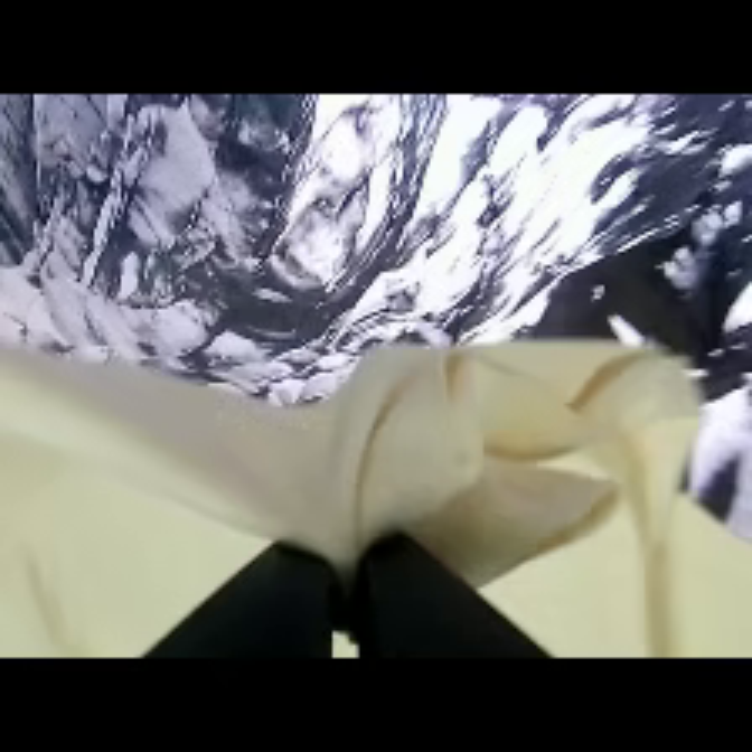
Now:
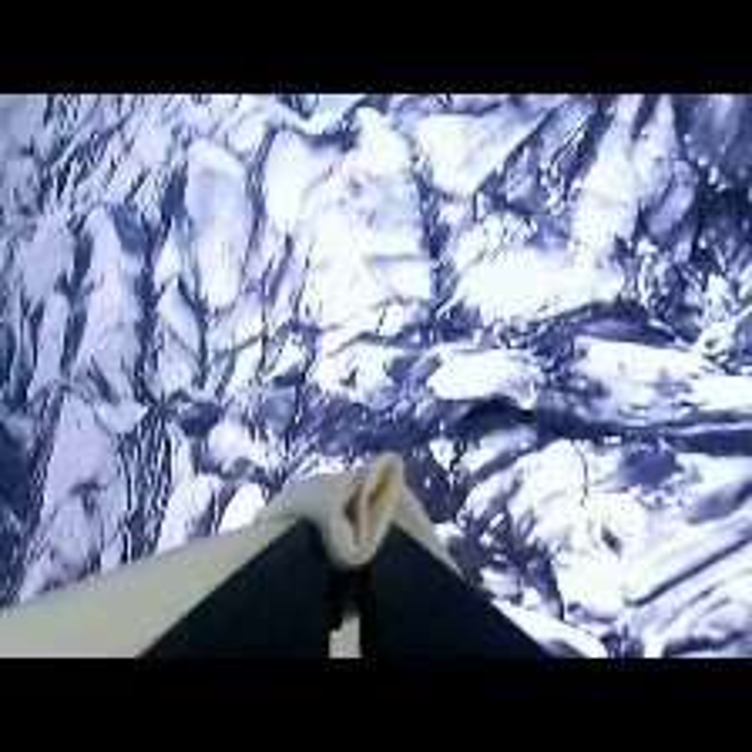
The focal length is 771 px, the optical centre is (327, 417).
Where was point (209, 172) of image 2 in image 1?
out of view
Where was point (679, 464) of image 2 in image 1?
out of view
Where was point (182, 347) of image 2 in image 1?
out of view
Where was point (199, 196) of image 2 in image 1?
out of view
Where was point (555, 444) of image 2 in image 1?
out of view
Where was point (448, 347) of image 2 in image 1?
out of view
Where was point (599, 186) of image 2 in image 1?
out of view
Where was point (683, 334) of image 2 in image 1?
out of view
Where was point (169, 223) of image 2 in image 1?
out of view
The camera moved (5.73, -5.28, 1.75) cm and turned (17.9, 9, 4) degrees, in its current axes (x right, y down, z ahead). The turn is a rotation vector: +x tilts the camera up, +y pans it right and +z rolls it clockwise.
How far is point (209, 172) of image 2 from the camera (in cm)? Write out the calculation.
Same point in image 1: out of view, so can't triangulate
Depth by eye: about 29.1 cm
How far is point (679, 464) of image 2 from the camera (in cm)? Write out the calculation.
Same point in image 1: out of view, so can't triangulate
Depth by eye: about 24.2 cm
